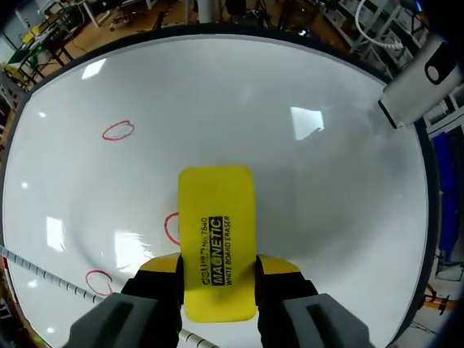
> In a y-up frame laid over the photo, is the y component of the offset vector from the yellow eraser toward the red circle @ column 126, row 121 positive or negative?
positive
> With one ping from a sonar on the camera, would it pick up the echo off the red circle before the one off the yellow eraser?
no
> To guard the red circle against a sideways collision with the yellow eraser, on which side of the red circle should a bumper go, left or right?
right
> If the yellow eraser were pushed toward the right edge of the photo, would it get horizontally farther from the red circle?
yes
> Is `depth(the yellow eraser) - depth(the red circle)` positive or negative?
negative
